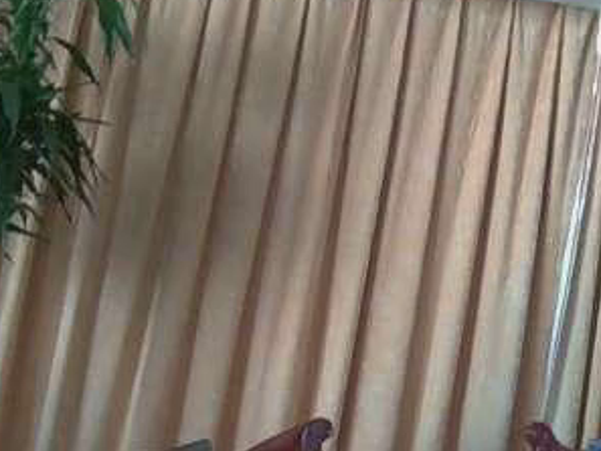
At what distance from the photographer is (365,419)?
2496 millimetres

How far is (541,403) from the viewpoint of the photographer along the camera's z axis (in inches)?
97.70

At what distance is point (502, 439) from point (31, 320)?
1.547m

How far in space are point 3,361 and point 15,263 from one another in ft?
1.011

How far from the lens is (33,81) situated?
2.066m

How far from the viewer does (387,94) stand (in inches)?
104.70

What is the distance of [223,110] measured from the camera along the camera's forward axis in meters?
2.675

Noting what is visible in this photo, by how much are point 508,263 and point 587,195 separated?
358 mm

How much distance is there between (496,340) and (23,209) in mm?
1455

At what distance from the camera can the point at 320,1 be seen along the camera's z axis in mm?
2720

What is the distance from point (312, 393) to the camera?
2.539 m

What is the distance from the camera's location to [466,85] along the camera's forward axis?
266.8 cm

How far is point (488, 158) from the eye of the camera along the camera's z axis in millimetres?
2616

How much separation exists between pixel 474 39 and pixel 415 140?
40.8 centimetres

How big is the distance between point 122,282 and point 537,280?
1341 millimetres

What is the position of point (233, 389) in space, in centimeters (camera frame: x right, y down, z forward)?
(-21.1, 52.9, 256.0)

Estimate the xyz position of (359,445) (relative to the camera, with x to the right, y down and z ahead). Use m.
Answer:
(0.187, 0.701, 2.487)

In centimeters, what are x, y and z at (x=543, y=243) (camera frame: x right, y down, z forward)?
(79.7, 6.0, 256.2)
